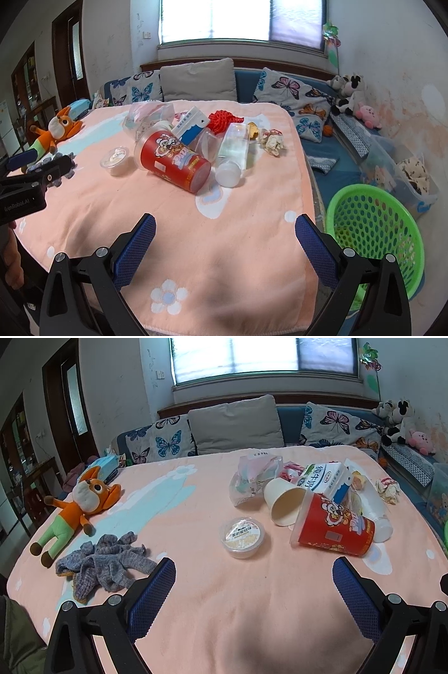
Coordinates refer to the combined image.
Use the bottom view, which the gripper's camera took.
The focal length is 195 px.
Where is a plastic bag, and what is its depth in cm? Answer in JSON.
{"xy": [249, 479], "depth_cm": 32.7}
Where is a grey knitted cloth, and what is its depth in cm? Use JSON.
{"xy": [101, 567], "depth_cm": 22.7}
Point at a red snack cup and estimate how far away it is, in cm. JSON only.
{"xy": [336, 530], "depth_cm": 23.9}
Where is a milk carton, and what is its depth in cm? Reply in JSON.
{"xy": [326, 479], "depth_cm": 29.2}
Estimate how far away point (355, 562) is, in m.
0.252
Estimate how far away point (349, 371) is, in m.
1.591
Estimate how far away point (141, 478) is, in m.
0.563
